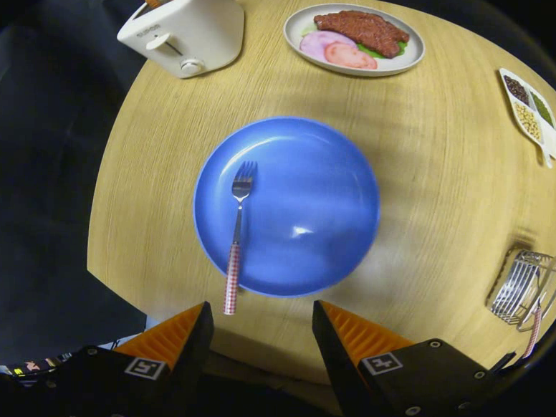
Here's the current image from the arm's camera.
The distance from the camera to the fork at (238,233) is 25 cm.
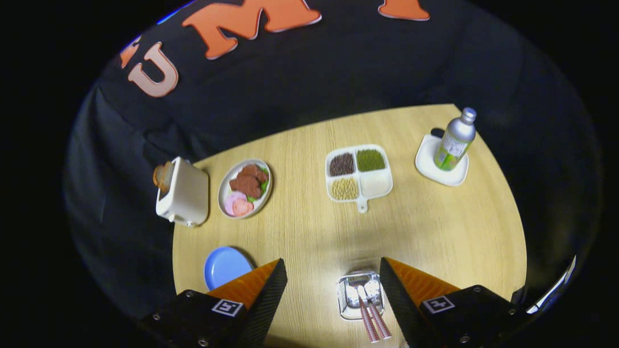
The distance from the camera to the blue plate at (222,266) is 42 cm.
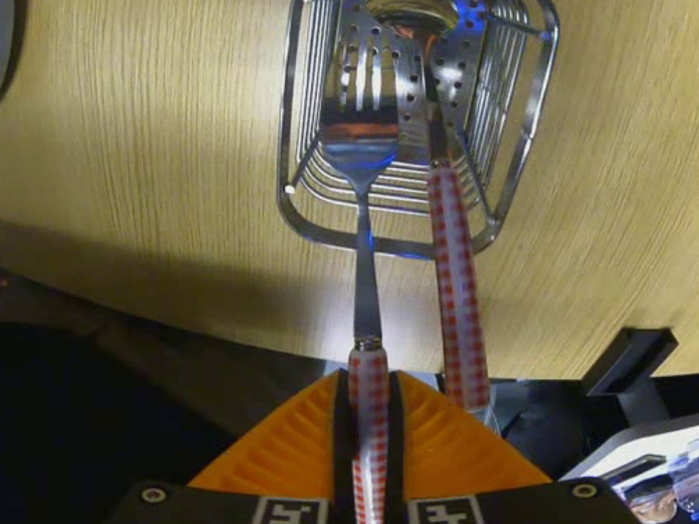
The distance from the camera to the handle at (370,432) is 13 cm.
